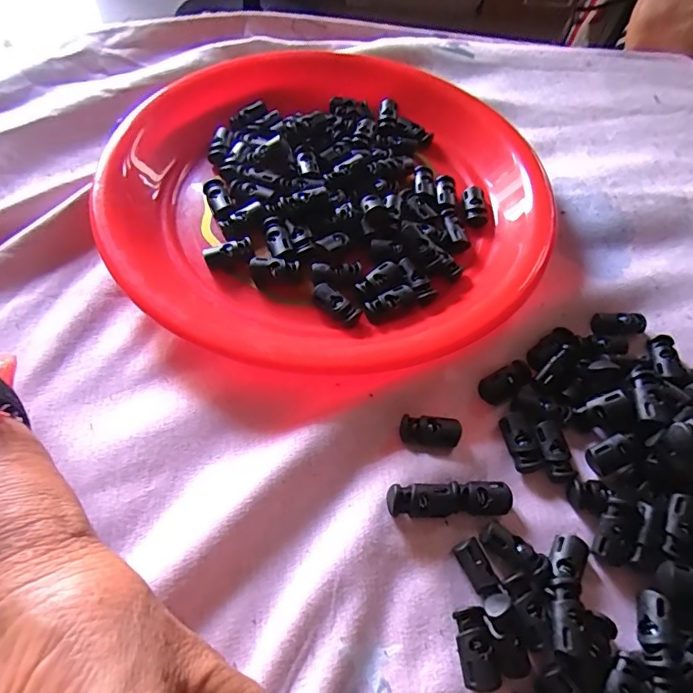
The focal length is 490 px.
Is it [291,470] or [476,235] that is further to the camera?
[476,235]

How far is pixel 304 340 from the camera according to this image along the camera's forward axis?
0.817 feet

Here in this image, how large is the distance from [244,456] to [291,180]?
0.172 meters

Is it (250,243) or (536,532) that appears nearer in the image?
(536,532)

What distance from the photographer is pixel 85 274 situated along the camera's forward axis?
0.889ft

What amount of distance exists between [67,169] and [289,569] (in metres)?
0.278

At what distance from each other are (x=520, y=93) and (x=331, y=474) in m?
0.336

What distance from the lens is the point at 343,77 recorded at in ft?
1.125

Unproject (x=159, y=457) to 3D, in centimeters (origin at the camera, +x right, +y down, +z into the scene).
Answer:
(-8.4, 5.0, 22.1)

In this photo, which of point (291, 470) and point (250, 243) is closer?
point (291, 470)

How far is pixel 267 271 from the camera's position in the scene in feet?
0.891

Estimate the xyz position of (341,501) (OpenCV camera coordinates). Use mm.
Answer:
(-2, 69, 218)

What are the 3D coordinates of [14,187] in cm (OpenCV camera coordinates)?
(-20.0, -9.6, 29.6)

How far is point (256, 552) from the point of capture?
20.5 cm

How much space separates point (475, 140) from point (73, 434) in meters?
0.290

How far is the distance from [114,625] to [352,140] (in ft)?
0.970

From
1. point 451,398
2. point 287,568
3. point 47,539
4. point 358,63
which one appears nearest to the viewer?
point 47,539

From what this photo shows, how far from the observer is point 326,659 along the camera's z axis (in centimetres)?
18.4

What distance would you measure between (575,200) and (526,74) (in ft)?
0.475

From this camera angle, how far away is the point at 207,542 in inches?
7.72

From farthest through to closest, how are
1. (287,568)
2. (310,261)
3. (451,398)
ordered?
(310,261) → (451,398) → (287,568)

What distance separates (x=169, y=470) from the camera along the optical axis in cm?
21.9

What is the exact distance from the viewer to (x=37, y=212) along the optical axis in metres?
0.274
